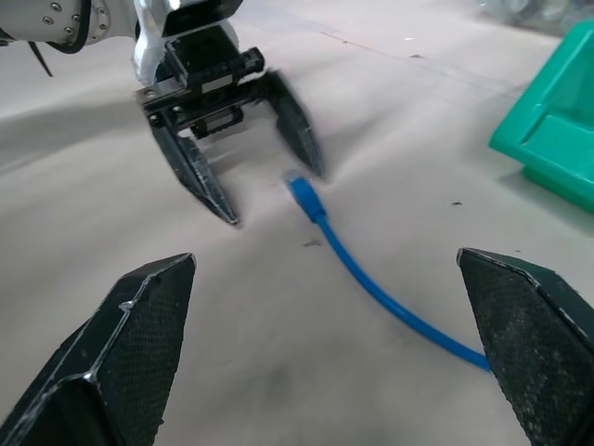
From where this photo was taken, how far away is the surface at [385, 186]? 8.2 inches
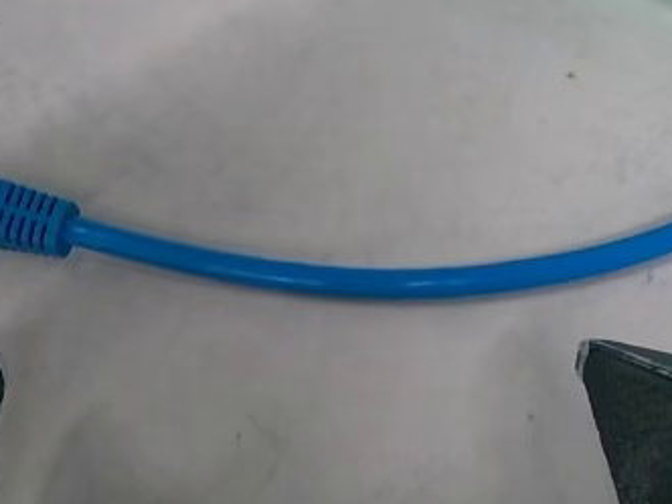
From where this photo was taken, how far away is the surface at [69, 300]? 4.9 inches
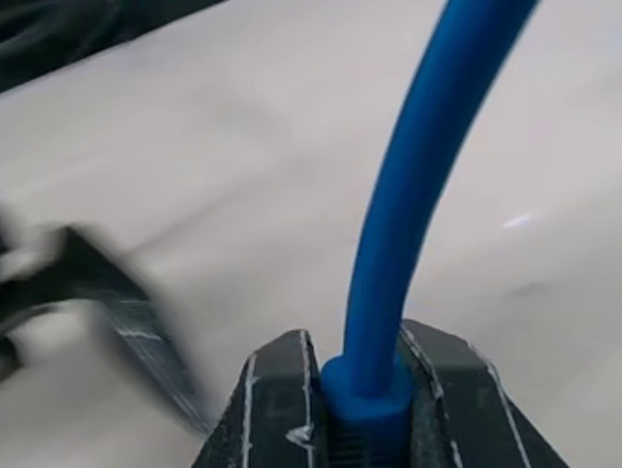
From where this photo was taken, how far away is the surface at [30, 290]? 7.2 inches
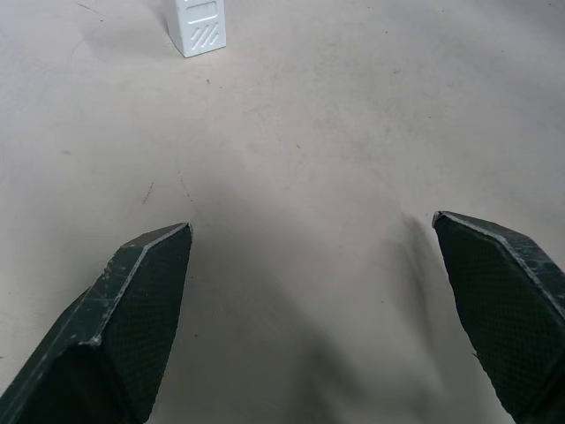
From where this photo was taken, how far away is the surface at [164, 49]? 6.1 inches
